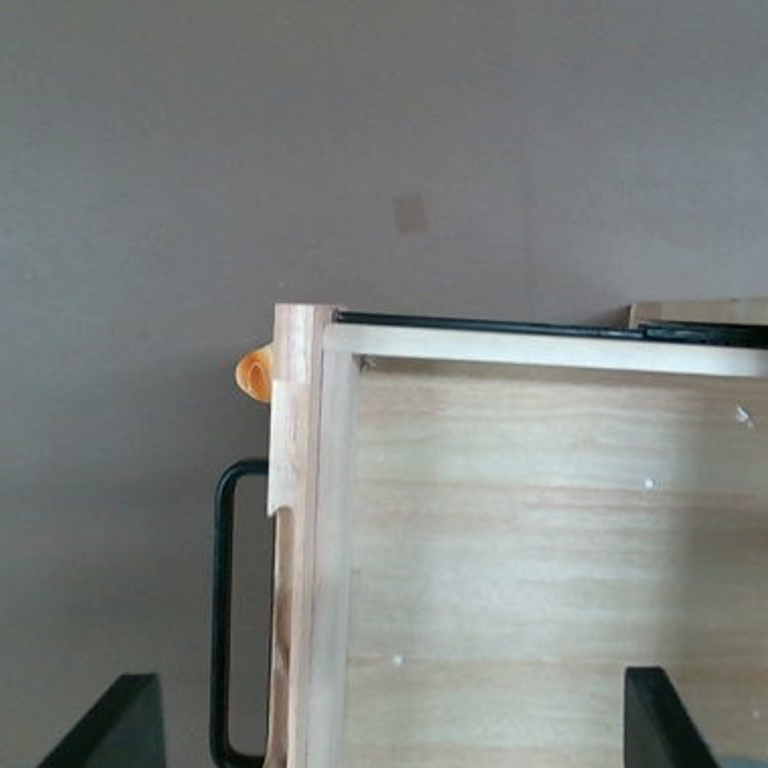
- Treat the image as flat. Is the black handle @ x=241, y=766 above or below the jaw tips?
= below
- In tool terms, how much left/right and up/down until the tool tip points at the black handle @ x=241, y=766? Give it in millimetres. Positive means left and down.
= [+92, +176]
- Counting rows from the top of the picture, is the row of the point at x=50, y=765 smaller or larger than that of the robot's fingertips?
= larger
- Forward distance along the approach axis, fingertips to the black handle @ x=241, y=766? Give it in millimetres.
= 212
